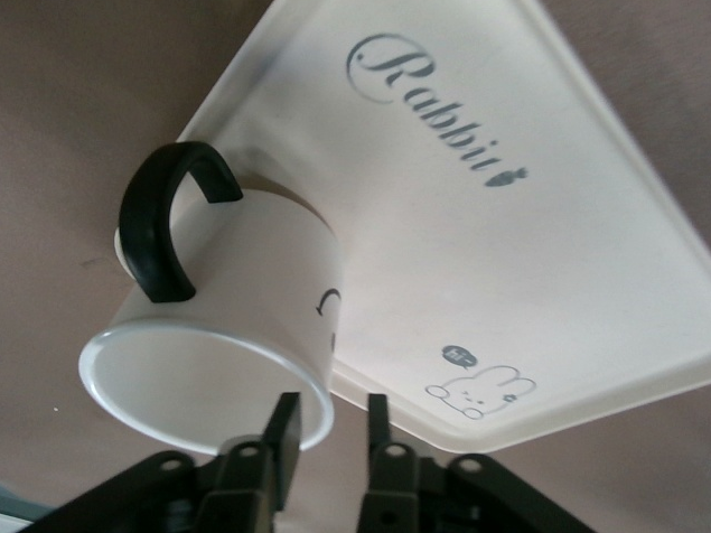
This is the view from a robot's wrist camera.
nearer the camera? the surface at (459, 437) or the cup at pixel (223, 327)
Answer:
cup at pixel (223, 327)
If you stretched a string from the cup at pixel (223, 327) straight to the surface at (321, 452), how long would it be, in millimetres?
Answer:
299
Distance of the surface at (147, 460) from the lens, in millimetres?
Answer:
114
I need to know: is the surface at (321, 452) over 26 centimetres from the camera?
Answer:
yes
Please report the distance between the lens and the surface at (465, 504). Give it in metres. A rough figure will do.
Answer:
0.10
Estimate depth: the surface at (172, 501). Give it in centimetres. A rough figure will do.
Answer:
10
